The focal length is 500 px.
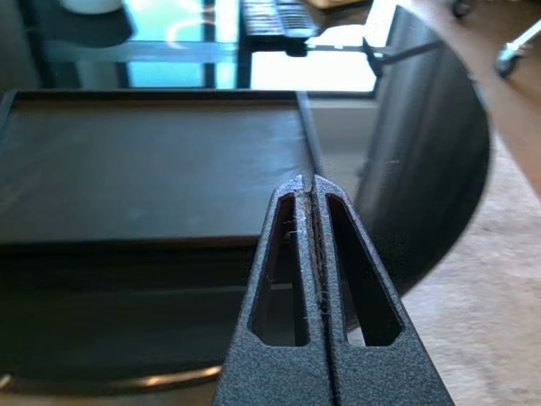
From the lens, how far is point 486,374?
2.857ft

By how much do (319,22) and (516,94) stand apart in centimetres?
101.1

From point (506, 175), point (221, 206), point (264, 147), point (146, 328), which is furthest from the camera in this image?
point (506, 175)

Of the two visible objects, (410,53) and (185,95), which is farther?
(410,53)

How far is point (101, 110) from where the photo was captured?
55.6 cm

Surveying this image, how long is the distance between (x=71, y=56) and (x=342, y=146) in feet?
1.23

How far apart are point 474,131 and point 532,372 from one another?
0.51m

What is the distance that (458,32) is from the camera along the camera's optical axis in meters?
1.83

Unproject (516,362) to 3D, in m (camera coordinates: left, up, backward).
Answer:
(-0.444, -0.289, -0.889)

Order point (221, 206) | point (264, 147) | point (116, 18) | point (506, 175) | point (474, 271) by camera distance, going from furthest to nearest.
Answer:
point (506, 175)
point (474, 271)
point (116, 18)
point (264, 147)
point (221, 206)

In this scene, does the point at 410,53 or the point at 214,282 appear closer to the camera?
the point at 214,282

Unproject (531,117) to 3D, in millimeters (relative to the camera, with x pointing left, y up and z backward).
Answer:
(-765, 248, -1474)

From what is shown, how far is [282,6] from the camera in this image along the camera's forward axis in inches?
32.61

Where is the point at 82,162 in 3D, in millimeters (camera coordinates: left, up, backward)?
(185, 39, -491)

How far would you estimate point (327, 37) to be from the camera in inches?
30.68

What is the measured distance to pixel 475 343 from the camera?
2.999ft

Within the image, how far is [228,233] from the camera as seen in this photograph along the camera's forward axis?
0.44 meters

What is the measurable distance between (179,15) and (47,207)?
1.499ft

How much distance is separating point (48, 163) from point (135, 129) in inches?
3.84

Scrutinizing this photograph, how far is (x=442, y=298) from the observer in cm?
97.7

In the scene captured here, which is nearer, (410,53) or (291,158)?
(291,158)

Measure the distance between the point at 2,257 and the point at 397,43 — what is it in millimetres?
634

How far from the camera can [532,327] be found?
0.94 metres
